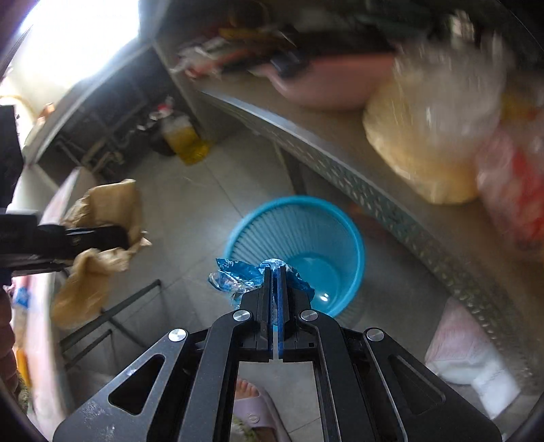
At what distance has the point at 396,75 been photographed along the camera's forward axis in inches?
7.06

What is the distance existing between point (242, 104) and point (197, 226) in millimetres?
487

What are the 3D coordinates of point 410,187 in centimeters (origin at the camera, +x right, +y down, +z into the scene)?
(14.2, -4.1, 18.9)

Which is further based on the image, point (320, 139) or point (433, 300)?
point (433, 300)

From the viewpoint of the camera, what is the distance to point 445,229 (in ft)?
0.509

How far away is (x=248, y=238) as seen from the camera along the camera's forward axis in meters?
0.424

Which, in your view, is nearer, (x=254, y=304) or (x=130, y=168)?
(x=254, y=304)

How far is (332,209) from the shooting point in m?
0.368

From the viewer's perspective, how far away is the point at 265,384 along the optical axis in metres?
0.406

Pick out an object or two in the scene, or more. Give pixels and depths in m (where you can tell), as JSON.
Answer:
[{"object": "crumpled blue wrapper", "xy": [235, 275], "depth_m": 0.147}, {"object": "yellow oil bottle", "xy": [182, 136], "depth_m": 0.861}, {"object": "pink basin", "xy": [326, 85], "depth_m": 0.245}, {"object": "brown paper", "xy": [105, 204]}]

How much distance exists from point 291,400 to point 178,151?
1.118 meters

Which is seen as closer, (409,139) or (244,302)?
(244,302)

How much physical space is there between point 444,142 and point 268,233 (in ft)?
1.249

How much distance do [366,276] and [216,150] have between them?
88.7 centimetres

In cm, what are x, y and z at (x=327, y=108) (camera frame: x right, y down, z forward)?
(8.0, -19.1, 29.5)

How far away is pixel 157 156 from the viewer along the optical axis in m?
1.148

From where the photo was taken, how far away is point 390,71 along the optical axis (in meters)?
0.190

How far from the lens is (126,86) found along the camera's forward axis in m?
0.817
